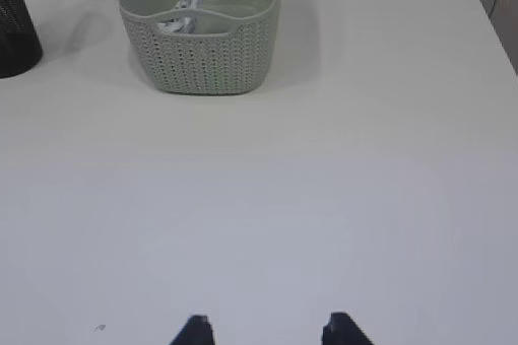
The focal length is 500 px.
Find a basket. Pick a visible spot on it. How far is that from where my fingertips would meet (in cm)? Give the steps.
Where the fingertips would meet: at (265, 328), depth ≈ 12.1 cm
Basket: at (199, 52), depth ≈ 47.3 cm
Ahead = object depth - fingertip depth = 47.3 - 12.1 = 35.2 cm
Right of the fingertips ≈ -6.6 cm
Down from the fingertips ≈ -18.9 cm
Total distance = sqrt(ahead^2 + right^2 + down^2) = sqrt(35.2^2 + (-6.6)^2 + (-18.9)^2) = 40.5 cm
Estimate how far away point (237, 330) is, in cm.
36.2
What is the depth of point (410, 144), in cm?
48.1
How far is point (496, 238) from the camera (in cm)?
41.2
